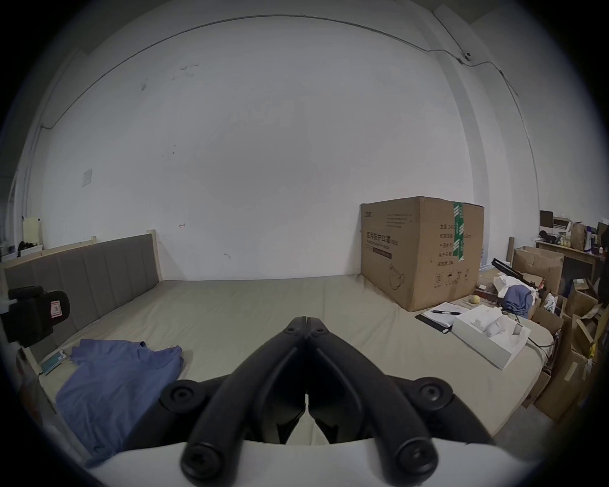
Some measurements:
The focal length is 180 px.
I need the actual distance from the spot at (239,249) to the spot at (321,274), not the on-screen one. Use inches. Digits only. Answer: 22.8
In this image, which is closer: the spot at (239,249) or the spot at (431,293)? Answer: spot at (431,293)
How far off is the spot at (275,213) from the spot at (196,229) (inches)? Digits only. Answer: 22.0
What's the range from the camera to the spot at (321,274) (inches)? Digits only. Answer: 48.3
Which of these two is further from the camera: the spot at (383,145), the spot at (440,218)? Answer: spot at (383,145)
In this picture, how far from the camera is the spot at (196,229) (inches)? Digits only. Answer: 42.9
